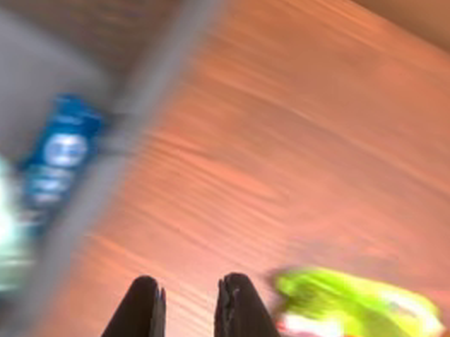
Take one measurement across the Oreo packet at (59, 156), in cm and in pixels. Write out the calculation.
Actual size ≈ 12.1 cm
Opposite edges: (26, 226), (86, 103)
Size in pixels = sqrt((86 - 26)^2 + (226 - 103)^2) = 137 px
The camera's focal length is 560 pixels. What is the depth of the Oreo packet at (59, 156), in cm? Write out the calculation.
Distance from the camera = focal length * actual size / size in pixels = 560 * 12.1 / 137 = 49.5 cm
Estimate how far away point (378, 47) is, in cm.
64.4
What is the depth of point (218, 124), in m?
0.58
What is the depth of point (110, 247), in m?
0.52
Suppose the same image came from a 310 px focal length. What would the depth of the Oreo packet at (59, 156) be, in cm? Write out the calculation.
Distance from the camera = focal length * actual size / size in pixels = 310 * 12.1 / 137 = 27.4 cm
